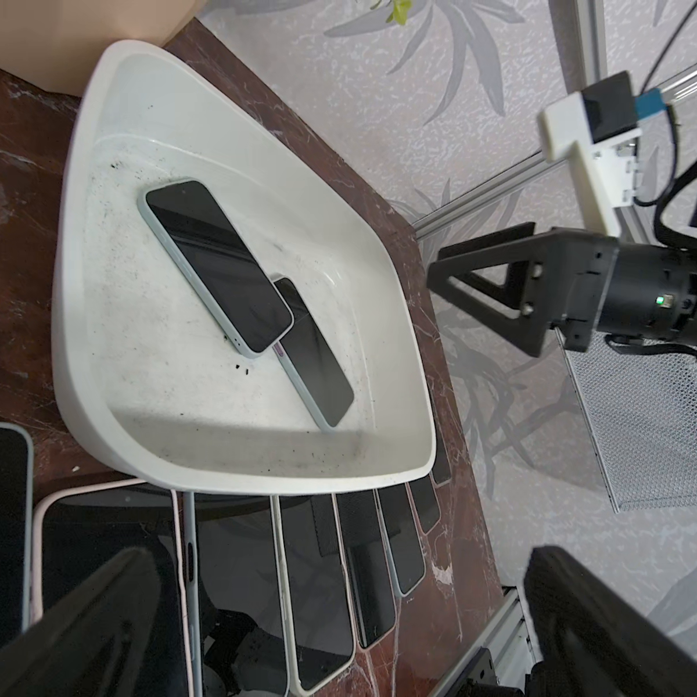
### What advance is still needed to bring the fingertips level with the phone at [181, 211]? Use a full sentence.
Moving straight along its axis, the tool tip reaches the level of the phone at [181, 211] after 27 centimeters.

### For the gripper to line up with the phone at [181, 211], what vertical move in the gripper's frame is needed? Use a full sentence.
The TCP, moving up or down in the tool frame to center on the phone at [181, 211], needs to go 4 centimeters up.

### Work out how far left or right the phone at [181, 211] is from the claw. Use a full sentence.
The TCP must translate sideways to align with the phone at [181, 211], by 13 centimeters to the left.

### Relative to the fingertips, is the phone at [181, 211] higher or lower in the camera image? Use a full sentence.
In the camera image, the phone at [181, 211] appears higher than the fingertips.

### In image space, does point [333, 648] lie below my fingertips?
Yes.

